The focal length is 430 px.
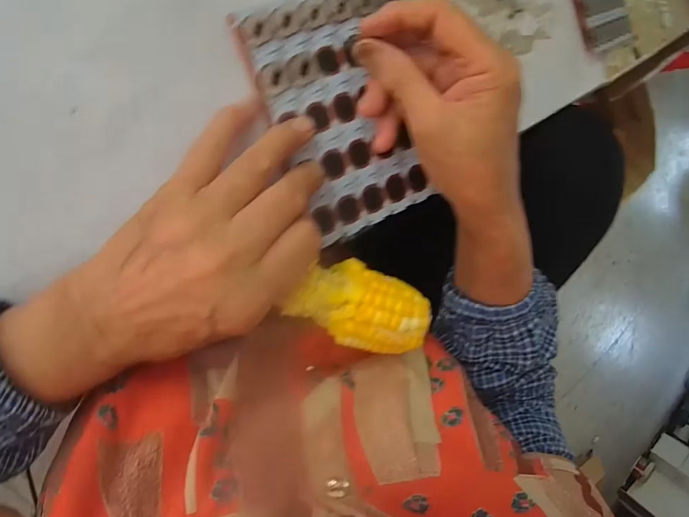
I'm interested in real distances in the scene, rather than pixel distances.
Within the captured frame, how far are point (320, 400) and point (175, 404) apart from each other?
0.080 metres

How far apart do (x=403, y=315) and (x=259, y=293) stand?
81mm

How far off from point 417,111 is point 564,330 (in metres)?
1.835

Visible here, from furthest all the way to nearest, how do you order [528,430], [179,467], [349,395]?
[528,430], [349,395], [179,467]

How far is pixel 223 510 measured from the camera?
162mm

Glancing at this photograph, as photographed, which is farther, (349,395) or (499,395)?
(499,395)

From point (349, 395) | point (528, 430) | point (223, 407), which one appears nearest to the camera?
point (223, 407)

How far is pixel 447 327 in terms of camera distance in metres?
0.330

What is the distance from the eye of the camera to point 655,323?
2.294m

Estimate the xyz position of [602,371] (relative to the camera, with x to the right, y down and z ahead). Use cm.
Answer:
(147.1, 63.8, 205.2)

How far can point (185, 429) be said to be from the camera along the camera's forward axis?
20.5 centimetres

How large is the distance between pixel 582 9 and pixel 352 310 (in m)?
0.358

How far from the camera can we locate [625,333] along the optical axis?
206.6 cm

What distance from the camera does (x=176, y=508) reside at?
0.525 feet

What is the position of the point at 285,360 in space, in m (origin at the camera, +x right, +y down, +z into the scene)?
(-0.036, 0.064, 0.263)

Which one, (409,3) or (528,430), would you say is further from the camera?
(528,430)

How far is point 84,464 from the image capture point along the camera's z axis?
0.542 ft

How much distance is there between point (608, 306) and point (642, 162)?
103.7 cm

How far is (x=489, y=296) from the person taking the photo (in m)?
0.283

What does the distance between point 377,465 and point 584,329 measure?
6.498ft

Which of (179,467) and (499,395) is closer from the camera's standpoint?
(179,467)

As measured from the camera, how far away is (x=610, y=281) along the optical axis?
5.967 feet

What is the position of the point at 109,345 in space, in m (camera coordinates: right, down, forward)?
(-0.109, 0.043, 0.178)
